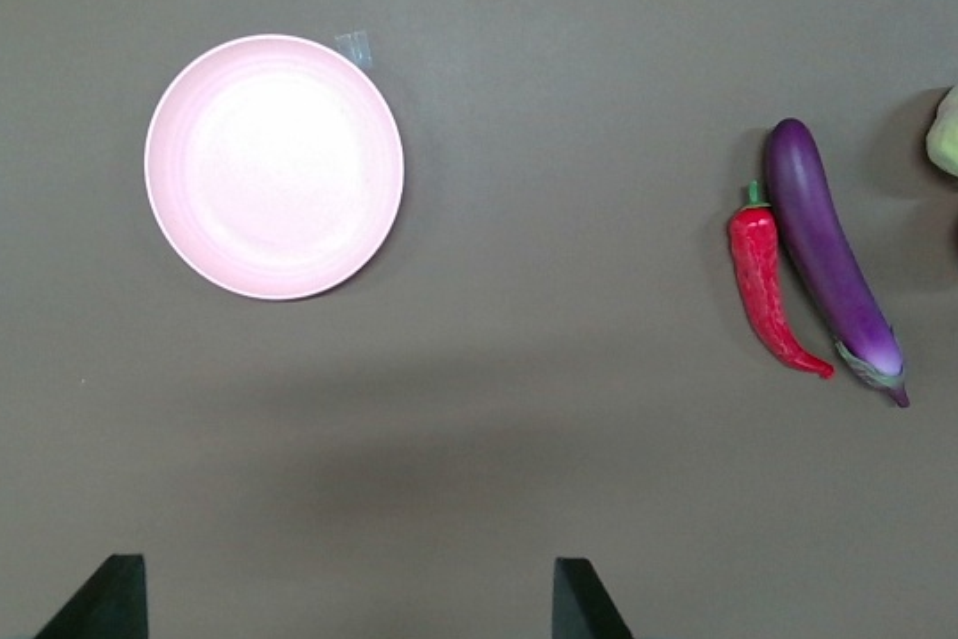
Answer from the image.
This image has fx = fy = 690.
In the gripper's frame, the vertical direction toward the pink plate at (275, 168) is up.
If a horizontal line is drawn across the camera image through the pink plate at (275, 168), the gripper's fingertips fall below it.
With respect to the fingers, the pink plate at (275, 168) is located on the left.
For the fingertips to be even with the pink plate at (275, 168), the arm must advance 0.39 meters.
